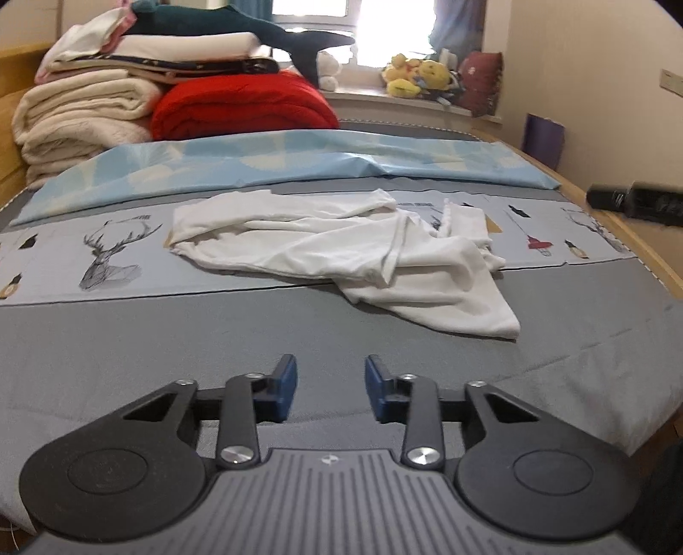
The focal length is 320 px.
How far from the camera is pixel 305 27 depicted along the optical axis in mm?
1586

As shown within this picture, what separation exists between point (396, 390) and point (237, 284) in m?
0.357

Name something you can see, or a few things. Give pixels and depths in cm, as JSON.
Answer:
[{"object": "plush shark", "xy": [239, 26], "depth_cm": 74.7}, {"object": "red quilt", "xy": [243, 106], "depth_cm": 75.2}, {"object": "crumpled white garment", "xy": [341, 255], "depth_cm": 41.7}, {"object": "light blue sheet", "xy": [298, 162], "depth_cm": 76.1}, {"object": "grey cover", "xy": [170, 341], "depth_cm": 33.9}]

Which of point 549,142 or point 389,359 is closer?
point 389,359

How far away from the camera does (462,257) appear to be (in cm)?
42.1

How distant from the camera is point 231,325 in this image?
367 mm

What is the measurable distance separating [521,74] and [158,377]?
1838mm

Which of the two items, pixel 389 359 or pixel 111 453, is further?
pixel 389 359

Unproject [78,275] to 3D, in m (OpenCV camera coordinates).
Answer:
(-0.438, -0.020, 0.415)

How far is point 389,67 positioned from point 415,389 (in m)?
1.715

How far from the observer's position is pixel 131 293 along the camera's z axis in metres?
0.396

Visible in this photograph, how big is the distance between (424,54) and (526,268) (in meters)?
1.893

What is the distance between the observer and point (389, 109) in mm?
1278

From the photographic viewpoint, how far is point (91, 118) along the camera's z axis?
64.9 centimetres

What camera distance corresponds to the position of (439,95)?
4.374 ft

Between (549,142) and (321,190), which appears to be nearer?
(321,190)

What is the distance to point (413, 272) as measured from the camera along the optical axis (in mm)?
422

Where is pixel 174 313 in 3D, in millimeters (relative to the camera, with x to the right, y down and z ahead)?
(-205, 34, 374)
